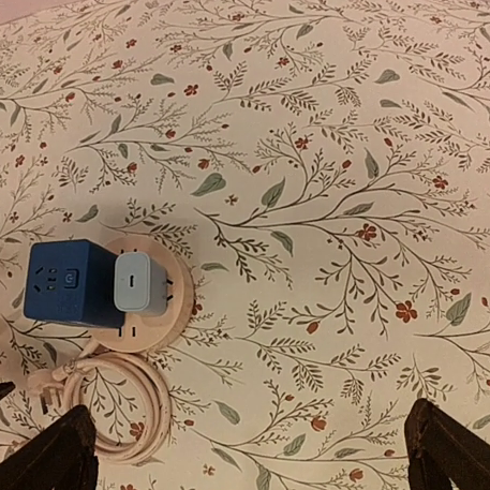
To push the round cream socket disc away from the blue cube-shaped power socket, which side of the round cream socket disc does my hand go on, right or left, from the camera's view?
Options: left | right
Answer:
left
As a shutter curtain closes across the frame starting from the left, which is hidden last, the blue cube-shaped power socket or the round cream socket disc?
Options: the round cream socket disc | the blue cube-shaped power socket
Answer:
the round cream socket disc
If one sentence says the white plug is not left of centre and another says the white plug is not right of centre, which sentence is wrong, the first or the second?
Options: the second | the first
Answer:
the first
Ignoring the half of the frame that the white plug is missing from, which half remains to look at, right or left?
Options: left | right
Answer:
left
